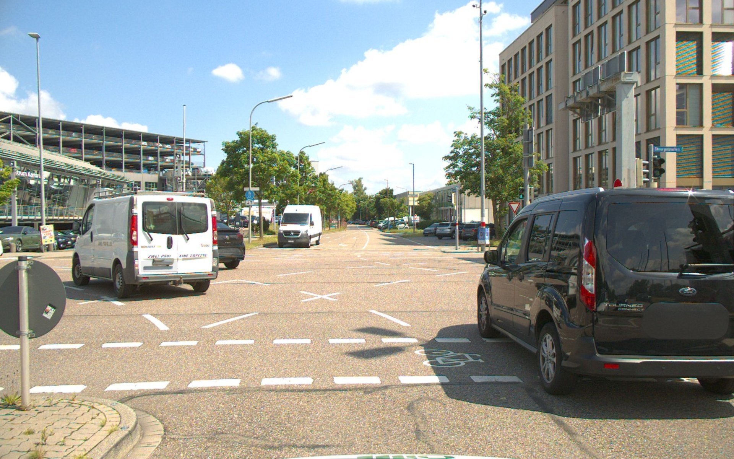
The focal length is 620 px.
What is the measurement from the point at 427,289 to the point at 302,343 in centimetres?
612

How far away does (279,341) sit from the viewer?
26.0ft

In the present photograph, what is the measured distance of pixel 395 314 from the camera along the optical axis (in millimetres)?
10026

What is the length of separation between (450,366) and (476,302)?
4.84 m

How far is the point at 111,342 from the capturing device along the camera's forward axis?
797 centimetres

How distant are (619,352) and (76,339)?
22.0ft

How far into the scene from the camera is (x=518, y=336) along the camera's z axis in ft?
23.5

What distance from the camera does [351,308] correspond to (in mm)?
10691

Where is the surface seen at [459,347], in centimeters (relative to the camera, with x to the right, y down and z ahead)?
(108, 144, 768)

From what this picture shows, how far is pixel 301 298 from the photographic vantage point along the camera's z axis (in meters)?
12.1

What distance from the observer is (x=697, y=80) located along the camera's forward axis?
146 ft

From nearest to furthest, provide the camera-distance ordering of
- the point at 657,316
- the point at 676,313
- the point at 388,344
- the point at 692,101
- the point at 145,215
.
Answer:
1. the point at 657,316
2. the point at 676,313
3. the point at 388,344
4. the point at 145,215
5. the point at 692,101

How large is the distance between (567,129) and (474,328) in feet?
197

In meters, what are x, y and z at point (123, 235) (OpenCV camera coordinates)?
(-4.82, 0.17, 11.93)

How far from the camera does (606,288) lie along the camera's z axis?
489cm

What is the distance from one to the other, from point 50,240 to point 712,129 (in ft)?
142

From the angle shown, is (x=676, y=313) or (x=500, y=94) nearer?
(x=676, y=313)

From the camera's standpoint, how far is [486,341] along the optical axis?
8145 millimetres

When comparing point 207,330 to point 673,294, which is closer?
point 673,294

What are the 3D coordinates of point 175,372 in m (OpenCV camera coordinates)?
(-2.06, 1.46, 6.44)

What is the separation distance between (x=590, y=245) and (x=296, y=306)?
22.1 feet

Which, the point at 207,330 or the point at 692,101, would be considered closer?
the point at 207,330

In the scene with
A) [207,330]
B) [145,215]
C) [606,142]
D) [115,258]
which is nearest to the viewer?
[207,330]
